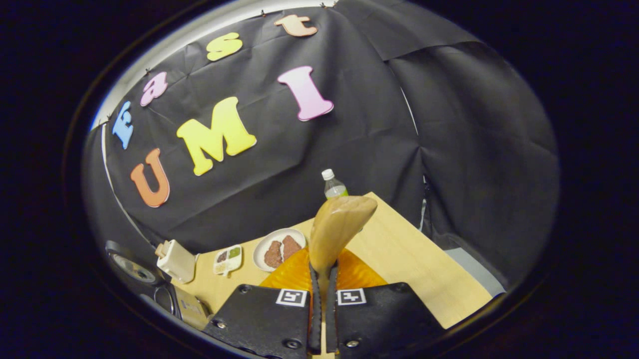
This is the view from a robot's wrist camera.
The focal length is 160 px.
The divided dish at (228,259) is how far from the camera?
about 48.0 cm
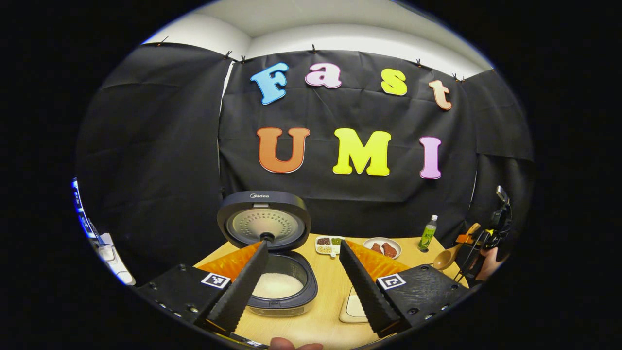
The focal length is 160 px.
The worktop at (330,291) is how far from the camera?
about 38.2 cm
